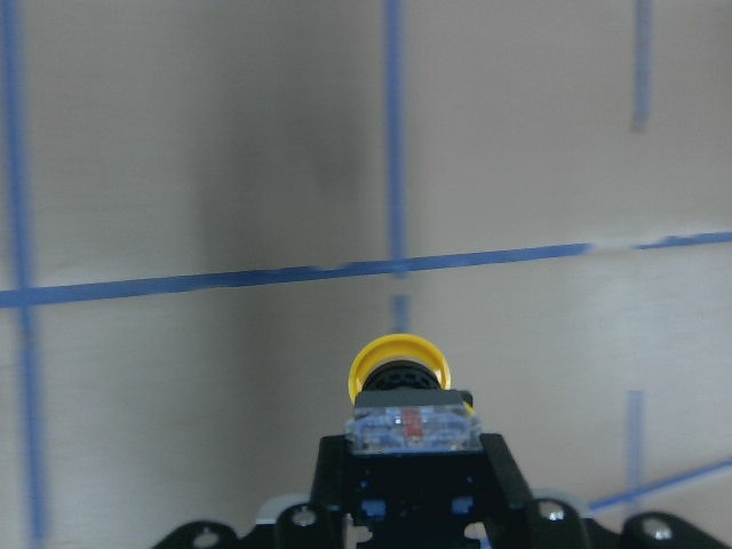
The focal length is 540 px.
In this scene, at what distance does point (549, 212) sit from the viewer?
44.9cm

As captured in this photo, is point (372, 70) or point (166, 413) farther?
point (372, 70)

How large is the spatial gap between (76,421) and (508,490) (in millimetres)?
299

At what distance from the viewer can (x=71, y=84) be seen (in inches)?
12.22

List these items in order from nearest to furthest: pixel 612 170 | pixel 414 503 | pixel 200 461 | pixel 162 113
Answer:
1. pixel 414 503
2. pixel 162 113
3. pixel 200 461
4. pixel 612 170

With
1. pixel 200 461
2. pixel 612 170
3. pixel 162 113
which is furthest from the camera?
pixel 612 170

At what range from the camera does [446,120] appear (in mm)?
405

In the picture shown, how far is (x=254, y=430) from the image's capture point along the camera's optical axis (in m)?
0.369

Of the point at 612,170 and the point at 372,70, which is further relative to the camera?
the point at 612,170

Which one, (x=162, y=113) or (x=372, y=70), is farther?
(x=372, y=70)

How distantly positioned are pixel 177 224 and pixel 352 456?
0.248 meters

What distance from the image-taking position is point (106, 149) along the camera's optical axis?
1.051ft

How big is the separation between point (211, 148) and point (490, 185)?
0.699ft

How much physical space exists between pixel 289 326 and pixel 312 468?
10.6 cm

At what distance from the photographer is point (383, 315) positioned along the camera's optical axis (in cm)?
39.9

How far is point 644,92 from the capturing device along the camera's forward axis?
0.476m

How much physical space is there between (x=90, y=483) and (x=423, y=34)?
37.7 centimetres

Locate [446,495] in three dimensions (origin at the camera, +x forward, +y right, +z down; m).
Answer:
(0.134, 0.018, 0.056)

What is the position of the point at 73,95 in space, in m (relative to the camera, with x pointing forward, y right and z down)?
(0.311, -0.176, -0.104)

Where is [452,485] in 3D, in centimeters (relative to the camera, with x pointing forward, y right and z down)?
(13.4, 1.9, 5.3)

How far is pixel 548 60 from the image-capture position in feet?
1.427

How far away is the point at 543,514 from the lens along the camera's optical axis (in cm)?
11.0

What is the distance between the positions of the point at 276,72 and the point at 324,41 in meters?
0.041
